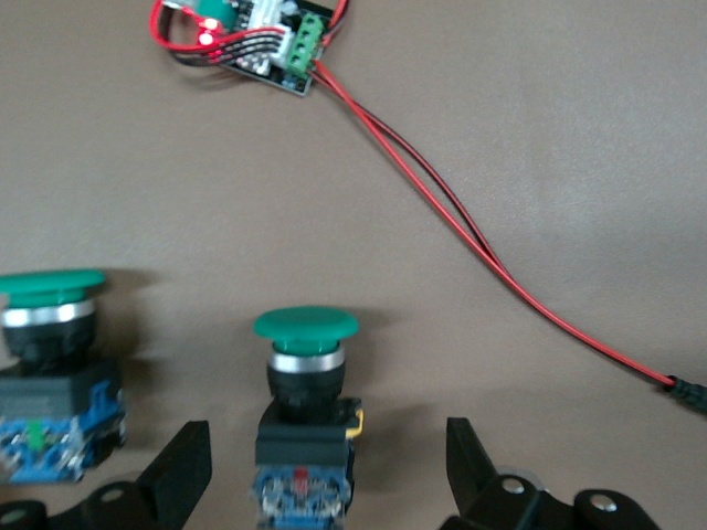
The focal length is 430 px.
**What's the sideways correction so the jaws line up with the green-capped button at (307, 330)?**
0.7 cm left, more or less.

**So how far away from us is the green-capped button at (307, 330) in this picture?**
It's about 14.9 cm away.

**by how far is the green-capped button at (307, 330) above or below the gripper axis in the wrist cam image**
Estimate: 4.2 cm up.

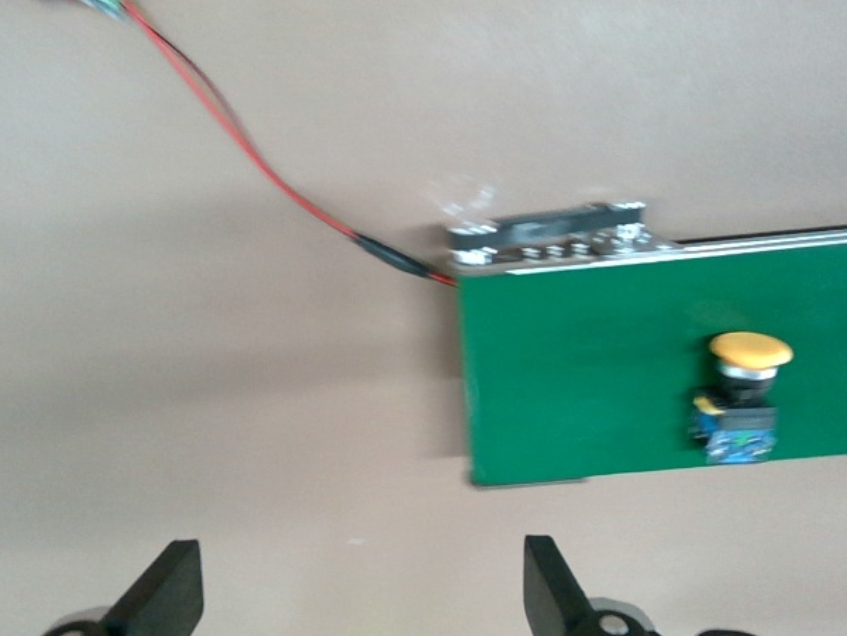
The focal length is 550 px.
**What's the sideways correction so the jaws line up with the yellow button at (742, 350)?**
21.2 cm right, more or less.

**So how far away from us is the yellow button at (742, 350) in this picture?**
It's about 32.0 cm away.

**by how far is the yellow button at (742, 350) above or below the gripper axis in the wrist cam image**
Estimate: 4.4 cm up.

